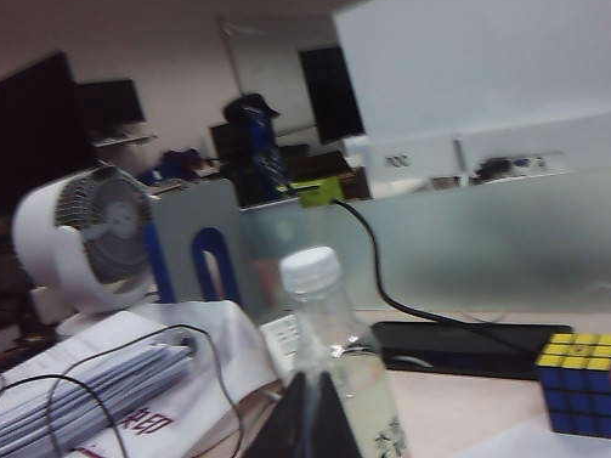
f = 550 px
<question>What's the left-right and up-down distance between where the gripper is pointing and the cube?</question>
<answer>7.0 inches right, 11.3 inches down.</answer>
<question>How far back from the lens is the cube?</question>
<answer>16.8 inches.</answer>
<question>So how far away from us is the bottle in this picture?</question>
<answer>14.8 inches.</answer>
